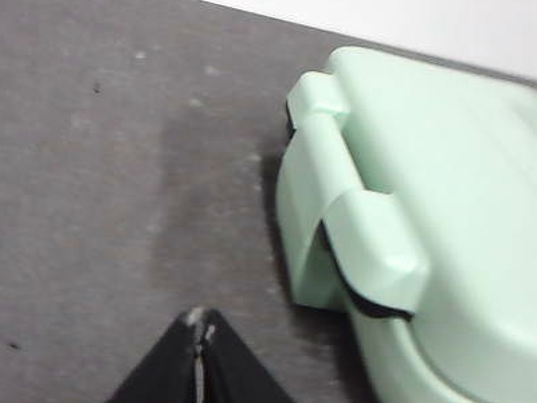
the flat mint-green griddle cover at <485, 199> left/right of gripper ... Right.
the flat mint-green griddle cover at <485, 199> approach depth from the fingertips ... 137 millimeters.
